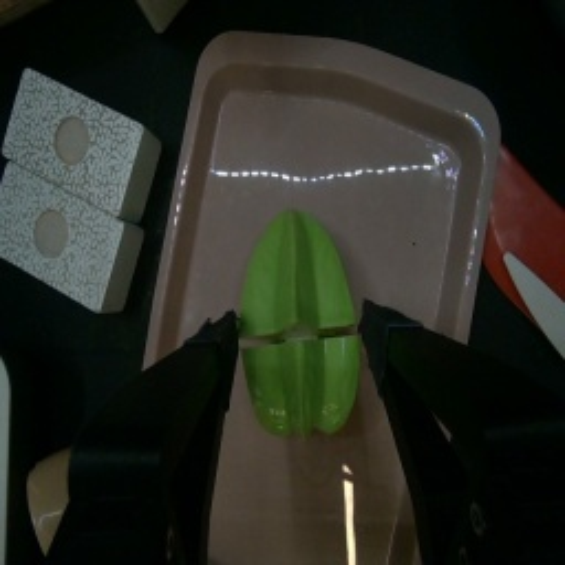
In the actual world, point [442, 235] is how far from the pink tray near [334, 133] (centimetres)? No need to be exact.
7 cm
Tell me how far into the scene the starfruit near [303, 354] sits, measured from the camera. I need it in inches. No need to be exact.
5 in
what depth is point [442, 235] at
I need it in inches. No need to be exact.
7 in
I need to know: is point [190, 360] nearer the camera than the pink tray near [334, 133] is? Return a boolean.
True
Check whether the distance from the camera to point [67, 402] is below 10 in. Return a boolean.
True
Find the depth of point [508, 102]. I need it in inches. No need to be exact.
7 in
